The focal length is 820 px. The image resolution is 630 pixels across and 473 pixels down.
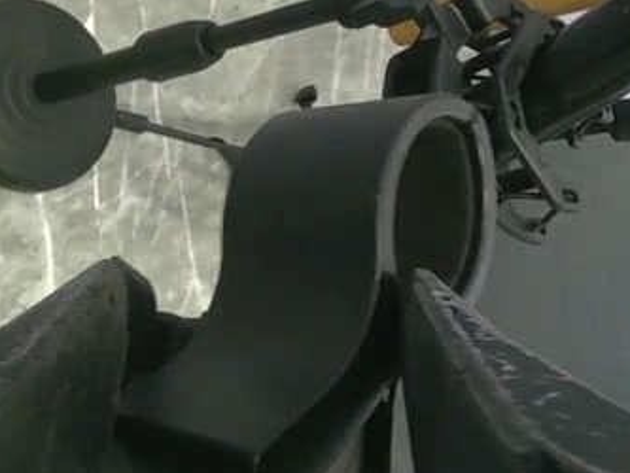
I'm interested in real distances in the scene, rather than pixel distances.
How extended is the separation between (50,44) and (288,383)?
14.47 inches

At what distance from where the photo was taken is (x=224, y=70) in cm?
58.6

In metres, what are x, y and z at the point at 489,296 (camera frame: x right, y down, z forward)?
(0.141, 0.047, 0.671)

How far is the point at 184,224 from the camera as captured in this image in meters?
0.55

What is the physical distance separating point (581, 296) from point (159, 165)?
0.35m

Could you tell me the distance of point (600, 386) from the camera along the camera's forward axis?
653 millimetres

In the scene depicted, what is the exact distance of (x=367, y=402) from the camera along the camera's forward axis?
143mm

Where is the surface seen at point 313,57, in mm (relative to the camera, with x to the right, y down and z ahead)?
(-2, -148, 668)

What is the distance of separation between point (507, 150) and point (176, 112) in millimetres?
313

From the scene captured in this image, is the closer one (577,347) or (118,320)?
(118,320)

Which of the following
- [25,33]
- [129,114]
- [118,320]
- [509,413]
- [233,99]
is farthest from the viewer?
[233,99]

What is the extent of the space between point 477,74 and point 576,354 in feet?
1.36

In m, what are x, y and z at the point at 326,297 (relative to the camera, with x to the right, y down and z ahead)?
(0.002, 0.011, 0.144)

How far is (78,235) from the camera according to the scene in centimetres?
47.8

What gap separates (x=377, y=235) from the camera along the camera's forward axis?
0.467 ft

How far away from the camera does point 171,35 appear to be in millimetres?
366

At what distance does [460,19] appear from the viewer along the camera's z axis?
12.38 inches

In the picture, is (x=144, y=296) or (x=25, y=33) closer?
(x=144, y=296)

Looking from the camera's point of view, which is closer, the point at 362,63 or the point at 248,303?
the point at 248,303

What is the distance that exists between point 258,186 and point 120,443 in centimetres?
5.3

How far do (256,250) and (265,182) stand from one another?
13 millimetres

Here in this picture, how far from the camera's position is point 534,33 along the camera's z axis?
0.30 m

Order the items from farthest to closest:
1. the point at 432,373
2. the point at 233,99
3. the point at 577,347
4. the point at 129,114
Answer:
1. the point at 577,347
2. the point at 233,99
3. the point at 129,114
4. the point at 432,373
